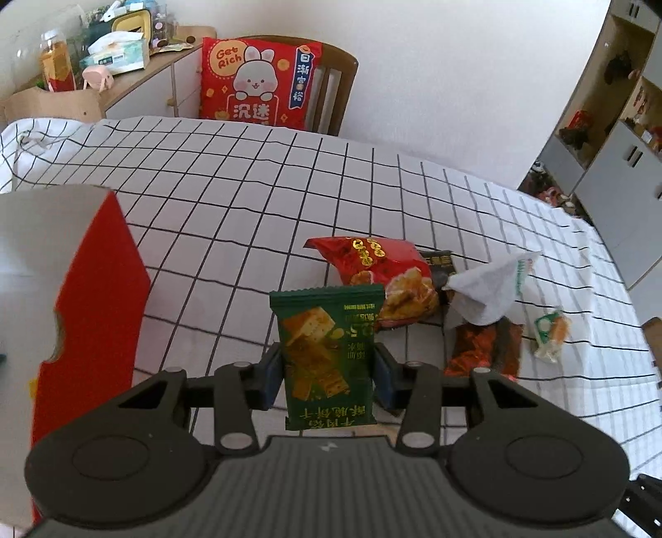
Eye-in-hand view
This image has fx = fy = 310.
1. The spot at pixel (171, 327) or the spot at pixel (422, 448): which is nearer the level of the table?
the spot at pixel (171, 327)
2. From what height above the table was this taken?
around 226 mm
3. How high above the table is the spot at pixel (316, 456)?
around 160 mm
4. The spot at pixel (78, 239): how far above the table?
around 106 mm
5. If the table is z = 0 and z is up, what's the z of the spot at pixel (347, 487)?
around 167 mm
